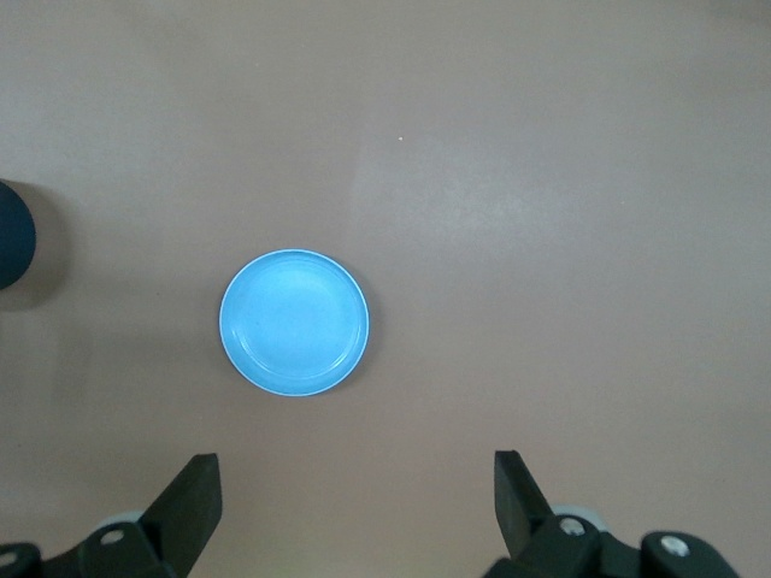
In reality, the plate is 198 mm wide.
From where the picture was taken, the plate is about 632 mm away.
